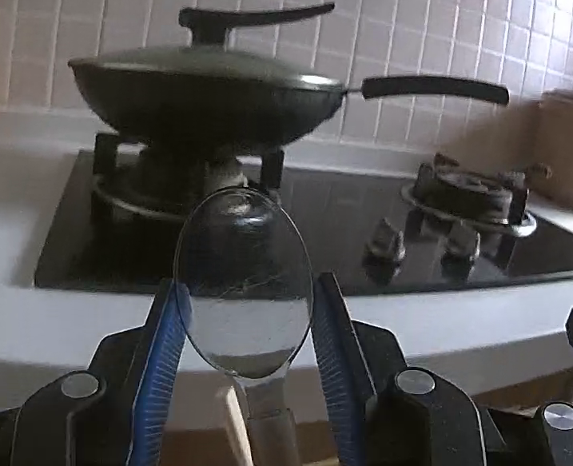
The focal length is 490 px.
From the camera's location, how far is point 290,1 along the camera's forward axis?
0.787m

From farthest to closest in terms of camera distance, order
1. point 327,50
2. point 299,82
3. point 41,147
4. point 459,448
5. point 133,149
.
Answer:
point 327,50 → point 41,147 → point 133,149 → point 299,82 → point 459,448

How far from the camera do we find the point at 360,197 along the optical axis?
692mm

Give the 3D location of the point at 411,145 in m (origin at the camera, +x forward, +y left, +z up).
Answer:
(0.971, -0.256, 0.173)

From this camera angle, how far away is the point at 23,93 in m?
0.702

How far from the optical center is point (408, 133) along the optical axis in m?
0.960

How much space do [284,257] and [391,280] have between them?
0.325 meters

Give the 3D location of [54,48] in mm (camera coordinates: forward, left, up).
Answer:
(692, 375, 293)

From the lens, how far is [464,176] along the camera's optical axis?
72.2cm

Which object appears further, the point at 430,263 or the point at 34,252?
the point at 430,263

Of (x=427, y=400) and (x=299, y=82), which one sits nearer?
(x=427, y=400)

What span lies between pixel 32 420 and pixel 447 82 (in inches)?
21.18

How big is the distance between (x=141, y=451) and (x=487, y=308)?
40.1 centimetres

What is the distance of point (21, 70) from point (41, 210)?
388mm

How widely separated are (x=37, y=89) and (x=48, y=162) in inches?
7.57

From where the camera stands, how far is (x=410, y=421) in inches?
3.04

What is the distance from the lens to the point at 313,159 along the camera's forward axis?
88.4 centimetres

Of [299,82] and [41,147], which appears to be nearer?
[299,82]

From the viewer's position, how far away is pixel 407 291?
432 mm

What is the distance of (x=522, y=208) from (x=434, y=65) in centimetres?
42.1

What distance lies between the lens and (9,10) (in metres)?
0.642

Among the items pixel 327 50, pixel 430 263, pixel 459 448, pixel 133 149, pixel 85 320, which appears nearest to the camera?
pixel 459 448

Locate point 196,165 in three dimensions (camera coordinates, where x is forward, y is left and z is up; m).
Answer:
(0.517, 0.097, 0.071)
